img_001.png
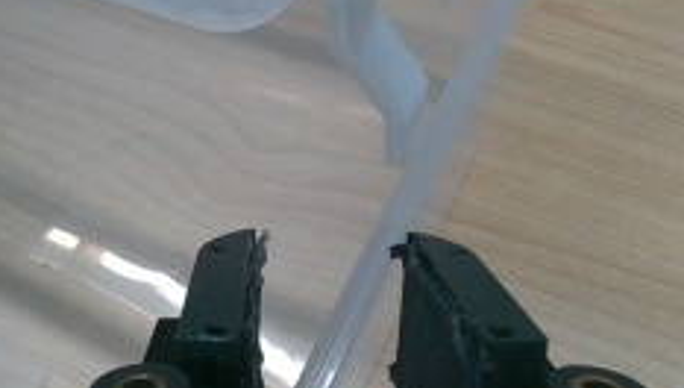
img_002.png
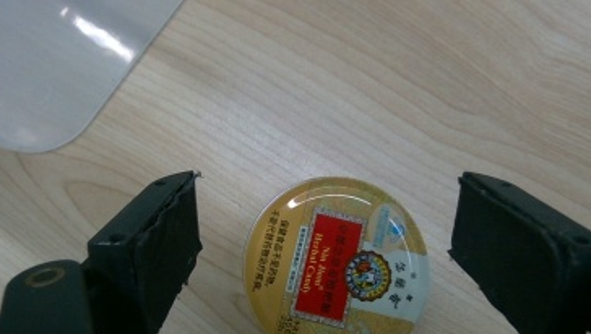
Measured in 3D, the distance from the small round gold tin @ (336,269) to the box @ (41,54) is 16.5 cm.
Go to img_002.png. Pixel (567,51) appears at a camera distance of 17.8 cm.
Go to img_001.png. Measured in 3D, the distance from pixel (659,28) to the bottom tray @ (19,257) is 25.1 cm.
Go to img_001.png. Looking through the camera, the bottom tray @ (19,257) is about 21.6 cm away.
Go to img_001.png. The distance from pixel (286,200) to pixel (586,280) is 10.0 cm.
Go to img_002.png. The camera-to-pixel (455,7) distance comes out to 17.9 cm.
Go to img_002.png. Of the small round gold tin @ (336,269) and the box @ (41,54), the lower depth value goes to the small round gold tin.
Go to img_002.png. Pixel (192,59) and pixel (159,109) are 2.9 cm apart.
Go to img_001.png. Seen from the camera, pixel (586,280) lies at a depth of 20.5 cm.
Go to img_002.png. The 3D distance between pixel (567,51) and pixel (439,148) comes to 8.7 cm.
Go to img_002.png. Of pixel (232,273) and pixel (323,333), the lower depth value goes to pixel (323,333).
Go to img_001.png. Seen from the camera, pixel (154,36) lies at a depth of 26.8 cm.
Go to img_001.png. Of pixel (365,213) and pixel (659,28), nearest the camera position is pixel (365,213).
